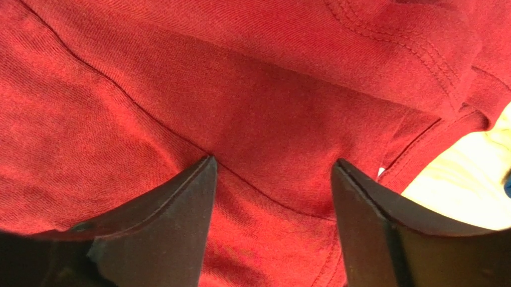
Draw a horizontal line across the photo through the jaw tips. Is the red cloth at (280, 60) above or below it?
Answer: above
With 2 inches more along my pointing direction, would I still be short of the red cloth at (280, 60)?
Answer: no
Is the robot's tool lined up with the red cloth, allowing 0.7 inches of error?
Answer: no
